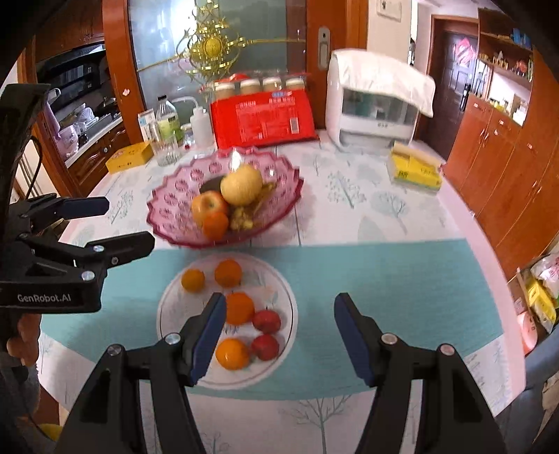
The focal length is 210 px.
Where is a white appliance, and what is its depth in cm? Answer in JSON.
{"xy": [375, 95], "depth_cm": 41.6}
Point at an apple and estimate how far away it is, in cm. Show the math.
Location: (208, 202)
Endpoints: (192, 215), (224, 199)
Size in the image = sqrt((224 - 192)**2 + (215 - 199)**2) = 36 px
Real size ~ 5.9 cm
Depth = focal length * real size / size in the image = 210 * 5.9 / 36 = 34.4 cm
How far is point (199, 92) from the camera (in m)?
0.59
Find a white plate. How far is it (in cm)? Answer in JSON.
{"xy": [262, 283], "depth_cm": 30.5}
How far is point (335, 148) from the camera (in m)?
0.57
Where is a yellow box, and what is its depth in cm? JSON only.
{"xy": [135, 155], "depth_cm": 54.0}
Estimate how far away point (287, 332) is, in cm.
25.7
